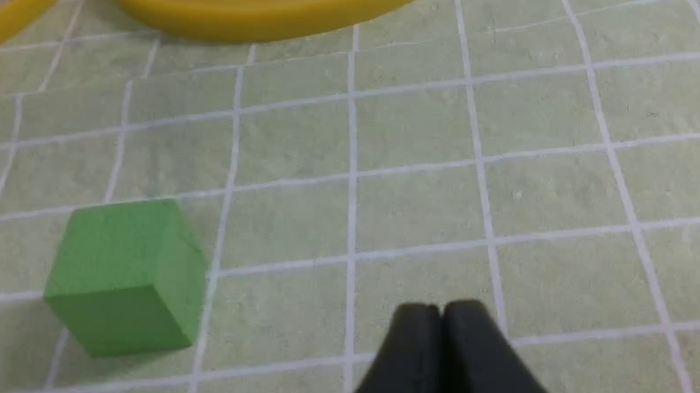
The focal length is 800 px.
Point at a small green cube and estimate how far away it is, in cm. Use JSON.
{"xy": [128, 276], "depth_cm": 23.8}
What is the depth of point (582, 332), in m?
0.244
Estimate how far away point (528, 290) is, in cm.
25.7
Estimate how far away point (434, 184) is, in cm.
29.5
